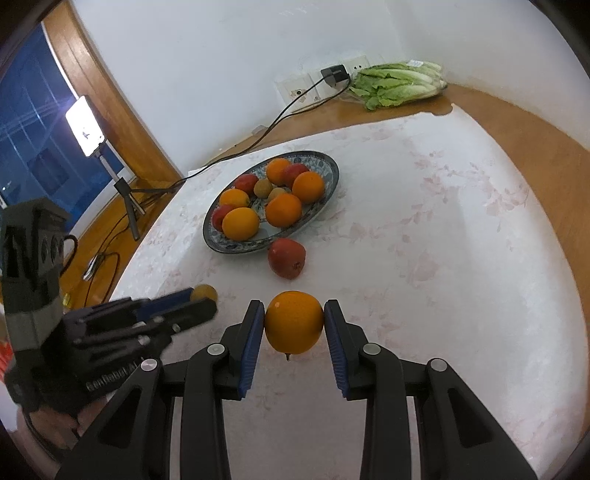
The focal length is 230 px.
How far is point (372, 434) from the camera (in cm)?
4.2
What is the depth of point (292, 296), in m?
0.118
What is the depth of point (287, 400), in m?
0.127
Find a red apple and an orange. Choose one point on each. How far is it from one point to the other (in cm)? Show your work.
Red apple: at (285, 254), depth ≈ 17.5 cm
Orange: at (294, 320), depth ≈ 11.0 cm
Gap in the image plane ≈ 3.2 cm
Depth gap = 17.5 - 11.0 = 6.5 cm
Distance = sqrt(gap in the image plane^2 + depth gap^2) = sqrt(3.2^2 + 6.5^2) = 7.2 cm
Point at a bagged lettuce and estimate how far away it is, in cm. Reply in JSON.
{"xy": [388, 84], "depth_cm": 33.3}
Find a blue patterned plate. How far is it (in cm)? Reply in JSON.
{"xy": [318, 162], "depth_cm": 26.9}
